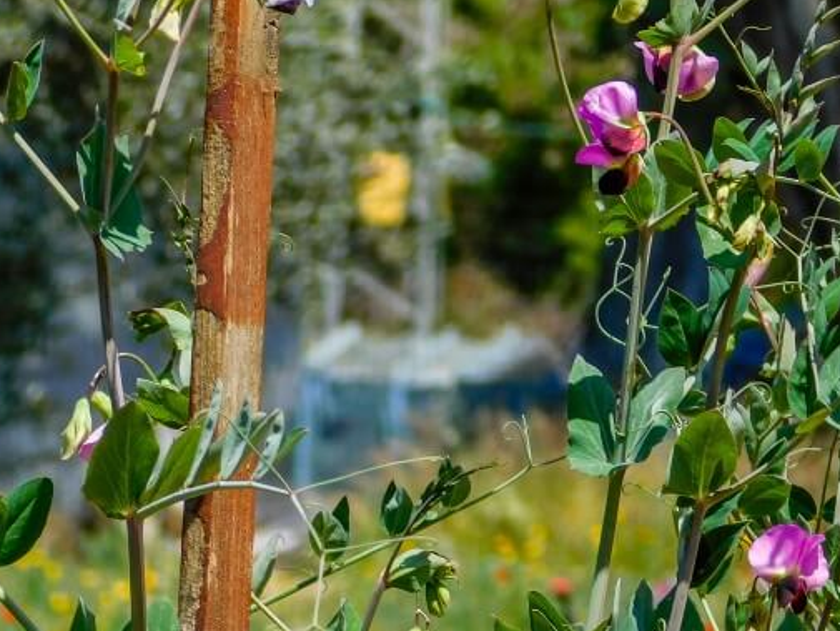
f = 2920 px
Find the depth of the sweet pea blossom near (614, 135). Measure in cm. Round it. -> 89 cm.
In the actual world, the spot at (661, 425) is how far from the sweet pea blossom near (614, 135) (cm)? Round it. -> 9 cm.
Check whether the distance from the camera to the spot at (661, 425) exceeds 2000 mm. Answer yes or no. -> No.
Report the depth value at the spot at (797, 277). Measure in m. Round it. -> 0.96 m.
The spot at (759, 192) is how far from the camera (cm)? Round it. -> 89 cm.
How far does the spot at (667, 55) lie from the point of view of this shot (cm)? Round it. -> 92 cm.
